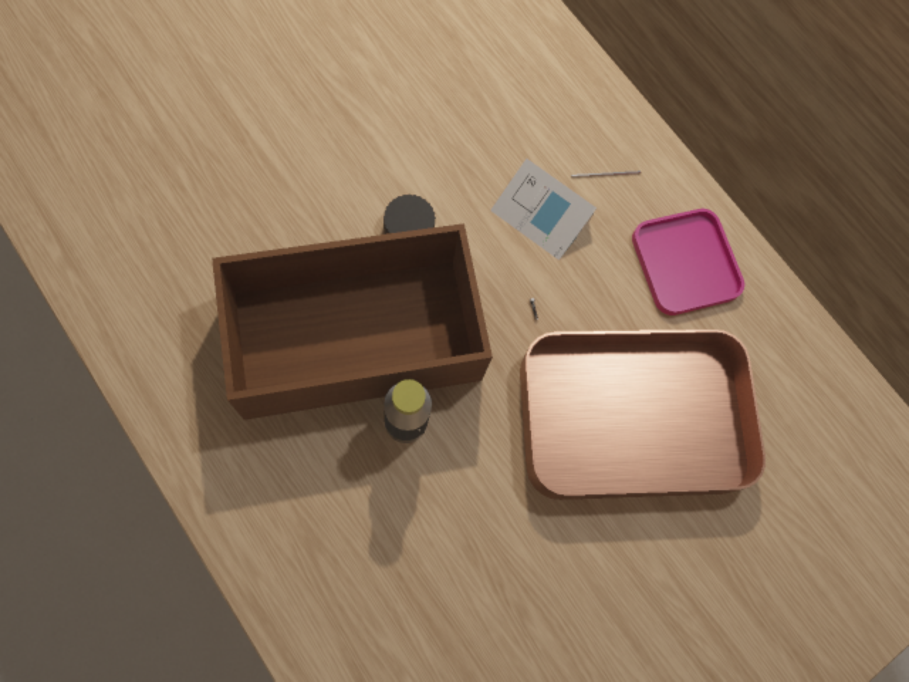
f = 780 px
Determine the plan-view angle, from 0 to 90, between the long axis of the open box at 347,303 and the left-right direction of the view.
Around 11°.
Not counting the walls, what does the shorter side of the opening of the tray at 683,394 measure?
Around 16.4 cm.
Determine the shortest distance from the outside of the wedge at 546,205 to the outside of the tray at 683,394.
Around 9.9 cm.
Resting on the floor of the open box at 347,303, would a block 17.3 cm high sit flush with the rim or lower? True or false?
False.
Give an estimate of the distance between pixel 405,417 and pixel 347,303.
Around 18.2 cm.
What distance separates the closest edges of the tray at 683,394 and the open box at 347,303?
Around 4.2 cm.
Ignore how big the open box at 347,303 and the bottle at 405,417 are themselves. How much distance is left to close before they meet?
Around 0.8 cm.
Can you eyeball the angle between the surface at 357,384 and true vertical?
Around 2°.
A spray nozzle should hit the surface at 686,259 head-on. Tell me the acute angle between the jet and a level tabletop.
Around 90°.
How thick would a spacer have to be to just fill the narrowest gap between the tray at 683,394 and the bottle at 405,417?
Around 10.2 cm.
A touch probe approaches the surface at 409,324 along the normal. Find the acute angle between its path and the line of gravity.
Around 0°.
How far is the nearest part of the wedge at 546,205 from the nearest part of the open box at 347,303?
Around 7.3 cm.
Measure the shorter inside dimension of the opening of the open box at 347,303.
Around 13.0 cm.
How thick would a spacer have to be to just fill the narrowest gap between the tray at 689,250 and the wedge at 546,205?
Around 5.2 cm.
